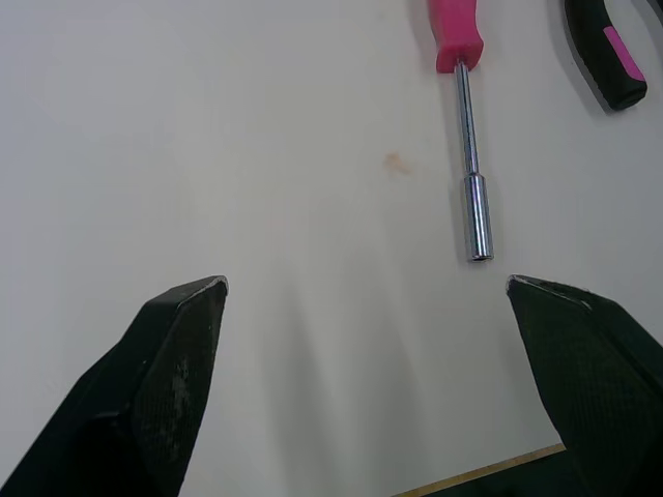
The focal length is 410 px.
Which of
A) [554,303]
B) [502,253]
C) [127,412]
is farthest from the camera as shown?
[502,253]

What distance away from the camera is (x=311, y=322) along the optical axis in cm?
16.3

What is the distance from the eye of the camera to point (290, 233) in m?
0.174

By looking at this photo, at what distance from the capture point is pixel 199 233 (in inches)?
7.08

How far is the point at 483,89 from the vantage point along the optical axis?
0.595 feet

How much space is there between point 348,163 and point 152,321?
0.128m

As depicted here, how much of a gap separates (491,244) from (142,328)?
129 mm

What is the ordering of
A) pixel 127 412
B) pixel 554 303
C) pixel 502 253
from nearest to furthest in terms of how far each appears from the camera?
1. pixel 127 412
2. pixel 554 303
3. pixel 502 253

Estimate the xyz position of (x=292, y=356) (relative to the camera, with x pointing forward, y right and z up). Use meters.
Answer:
(0.160, -0.016, -0.042)

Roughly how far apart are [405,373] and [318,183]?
86 mm

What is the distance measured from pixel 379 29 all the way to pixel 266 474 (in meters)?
0.203

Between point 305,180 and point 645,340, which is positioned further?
point 305,180

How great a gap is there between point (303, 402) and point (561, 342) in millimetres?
103

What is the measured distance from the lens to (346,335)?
16.0 centimetres

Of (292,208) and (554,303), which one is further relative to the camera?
(292,208)

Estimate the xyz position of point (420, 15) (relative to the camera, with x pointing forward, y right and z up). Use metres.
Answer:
(0.198, 0.042, 0.115)

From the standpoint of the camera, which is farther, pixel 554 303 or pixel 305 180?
pixel 305 180

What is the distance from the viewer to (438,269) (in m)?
0.162

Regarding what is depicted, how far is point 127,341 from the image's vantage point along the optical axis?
0.066 meters

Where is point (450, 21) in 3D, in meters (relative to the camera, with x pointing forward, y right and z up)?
(0.174, 0.050, 0.099)

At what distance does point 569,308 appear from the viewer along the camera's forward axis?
0.254 feet

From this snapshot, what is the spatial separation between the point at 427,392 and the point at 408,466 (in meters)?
0.026

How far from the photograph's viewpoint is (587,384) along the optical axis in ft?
0.233
